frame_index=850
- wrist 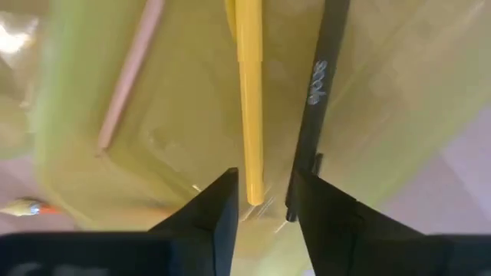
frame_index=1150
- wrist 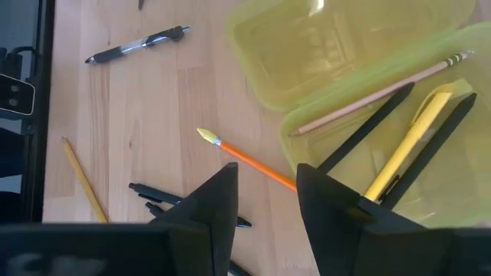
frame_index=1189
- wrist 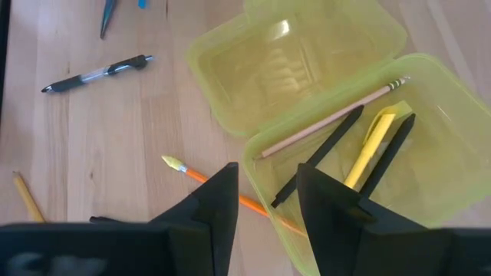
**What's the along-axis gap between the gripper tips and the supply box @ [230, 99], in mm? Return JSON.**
{"value_mm": 187}

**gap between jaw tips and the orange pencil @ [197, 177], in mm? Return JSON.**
{"value_mm": 165}

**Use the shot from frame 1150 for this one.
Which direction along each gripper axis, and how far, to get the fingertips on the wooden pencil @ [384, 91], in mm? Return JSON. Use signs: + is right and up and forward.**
{"right_mm": 128, "up_mm": 14, "forward_mm": 148}

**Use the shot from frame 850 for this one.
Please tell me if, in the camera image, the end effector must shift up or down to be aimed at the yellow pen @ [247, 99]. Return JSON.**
{"value": "up"}

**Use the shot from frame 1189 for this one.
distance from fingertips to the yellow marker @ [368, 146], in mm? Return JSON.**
{"value_mm": 178}

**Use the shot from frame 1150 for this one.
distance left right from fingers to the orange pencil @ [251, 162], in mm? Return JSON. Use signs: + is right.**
{"right_mm": -4}

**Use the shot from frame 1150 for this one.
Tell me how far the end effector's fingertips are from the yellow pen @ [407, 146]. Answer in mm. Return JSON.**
{"value_mm": 180}

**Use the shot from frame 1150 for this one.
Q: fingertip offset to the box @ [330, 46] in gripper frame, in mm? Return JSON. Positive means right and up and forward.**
{"right_mm": 82, "up_mm": 55, "forward_mm": 190}

